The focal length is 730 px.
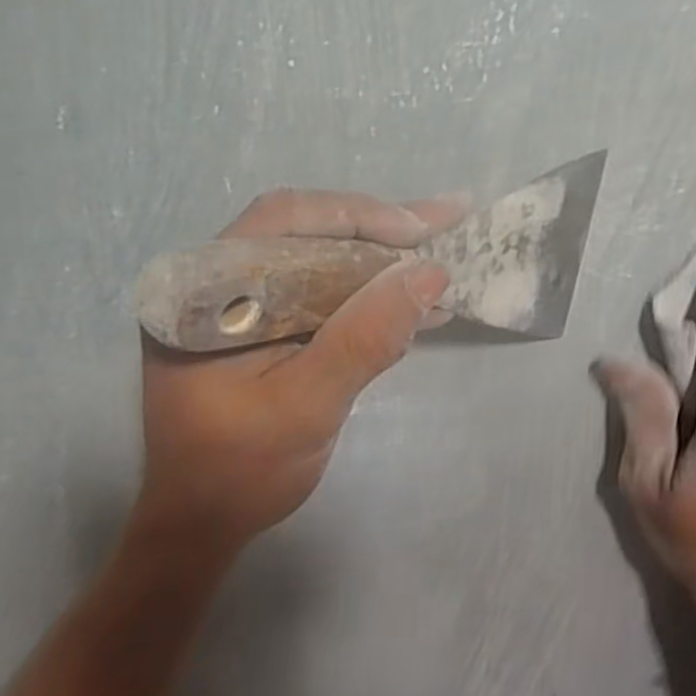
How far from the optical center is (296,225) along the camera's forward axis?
0.630ft

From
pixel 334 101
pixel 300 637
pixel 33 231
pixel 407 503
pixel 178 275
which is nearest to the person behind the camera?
pixel 178 275

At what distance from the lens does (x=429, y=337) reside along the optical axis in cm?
29.7

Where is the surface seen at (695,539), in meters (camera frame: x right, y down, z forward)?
(0.129, 0.071, 0.272)

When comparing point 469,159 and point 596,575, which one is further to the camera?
point 596,575

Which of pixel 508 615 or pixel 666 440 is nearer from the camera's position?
pixel 666 440

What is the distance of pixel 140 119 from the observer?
0.28m

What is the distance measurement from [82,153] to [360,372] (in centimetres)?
16.1

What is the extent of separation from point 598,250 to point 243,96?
14.6 cm

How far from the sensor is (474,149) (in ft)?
0.88

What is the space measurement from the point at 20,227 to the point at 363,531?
0.646ft

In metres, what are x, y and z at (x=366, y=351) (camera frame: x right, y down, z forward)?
(0.005, 0.001, 0.192)

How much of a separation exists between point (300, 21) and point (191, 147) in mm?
62

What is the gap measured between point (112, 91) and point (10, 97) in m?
0.04

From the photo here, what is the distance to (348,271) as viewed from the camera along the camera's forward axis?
0.19 m

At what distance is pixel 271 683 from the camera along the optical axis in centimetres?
37.6

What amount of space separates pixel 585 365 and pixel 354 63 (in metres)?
0.15

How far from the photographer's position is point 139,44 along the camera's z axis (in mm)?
268

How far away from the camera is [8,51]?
0.899 ft

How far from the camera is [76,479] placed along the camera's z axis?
0.34m

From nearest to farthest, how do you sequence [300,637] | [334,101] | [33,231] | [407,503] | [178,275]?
1. [178,275]
2. [334,101]
3. [33,231]
4. [407,503]
5. [300,637]

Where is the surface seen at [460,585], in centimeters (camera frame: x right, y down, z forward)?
(5.3, 11.1, 34.3)

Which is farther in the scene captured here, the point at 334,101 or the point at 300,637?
the point at 300,637
